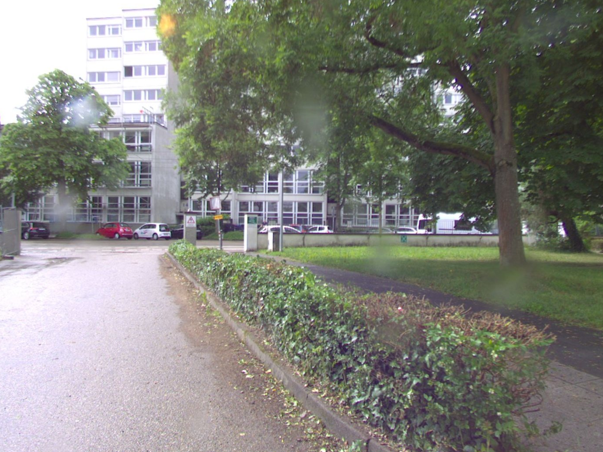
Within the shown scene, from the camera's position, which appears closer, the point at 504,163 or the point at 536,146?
the point at 504,163

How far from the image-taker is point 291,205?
57663mm

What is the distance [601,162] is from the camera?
1256cm

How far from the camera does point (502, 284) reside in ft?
29.3

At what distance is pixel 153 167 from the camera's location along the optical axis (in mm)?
45531

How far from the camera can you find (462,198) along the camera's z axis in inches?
539

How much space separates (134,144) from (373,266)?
4016cm

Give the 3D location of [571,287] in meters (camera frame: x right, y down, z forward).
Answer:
(5.12, 1.13, 8.72)

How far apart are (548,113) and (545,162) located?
6.66 feet

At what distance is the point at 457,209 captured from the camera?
46.7 ft

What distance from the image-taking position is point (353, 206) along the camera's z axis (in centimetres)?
5099

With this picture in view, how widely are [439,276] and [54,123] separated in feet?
110

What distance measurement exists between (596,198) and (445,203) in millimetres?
4151

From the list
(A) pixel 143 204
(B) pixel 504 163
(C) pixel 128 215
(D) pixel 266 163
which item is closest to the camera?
(B) pixel 504 163

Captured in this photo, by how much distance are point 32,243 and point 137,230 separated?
968 cm

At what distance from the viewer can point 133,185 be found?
45.2 m

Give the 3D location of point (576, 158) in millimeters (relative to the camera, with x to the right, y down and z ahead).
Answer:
(7715, -1878, 12838)

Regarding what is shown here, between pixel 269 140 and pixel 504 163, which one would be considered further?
pixel 269 140

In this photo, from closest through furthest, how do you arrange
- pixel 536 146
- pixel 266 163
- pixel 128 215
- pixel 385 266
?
pixel 385 266 → pixel 536 146 → pixel 266 163 → pixel 128 215

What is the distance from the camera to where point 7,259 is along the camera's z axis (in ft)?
52.0

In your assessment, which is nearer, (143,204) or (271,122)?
(271,122)

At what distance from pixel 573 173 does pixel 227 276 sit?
1133cm

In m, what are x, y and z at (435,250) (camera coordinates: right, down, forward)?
(6.70, 1.18, 22.52)
